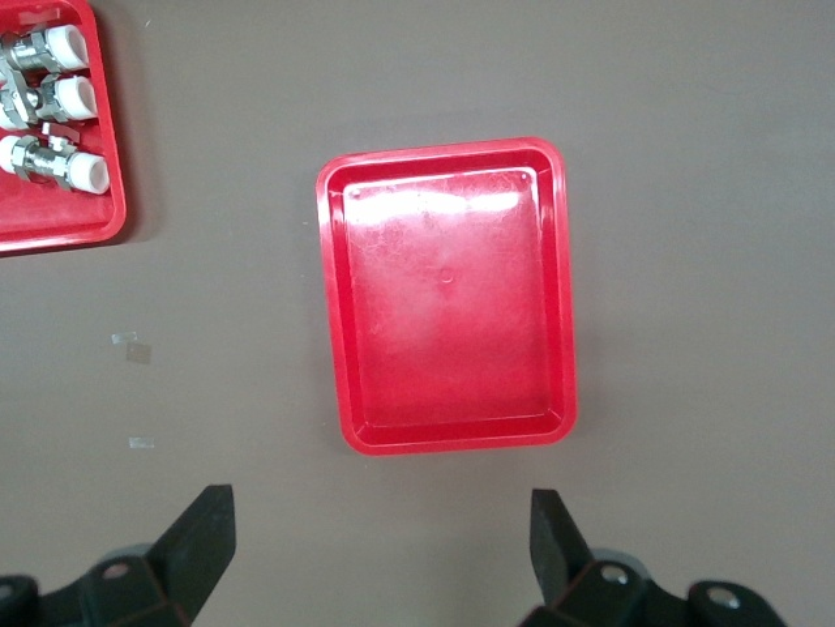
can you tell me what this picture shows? two black gripper fingers are at the bottom of a grey surface, with an empty red tray in the middle and part of another red tray holding metal fittings with white ends at the top left.
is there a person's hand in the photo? no, there isn't
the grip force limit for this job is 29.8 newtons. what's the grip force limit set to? the grip force limit is 29.8 newtons.
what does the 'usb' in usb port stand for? universal serial bus
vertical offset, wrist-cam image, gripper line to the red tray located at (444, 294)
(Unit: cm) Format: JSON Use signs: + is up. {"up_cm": 3.5}
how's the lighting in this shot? it's fairly even, with a bright glare near the top of the middle tray.
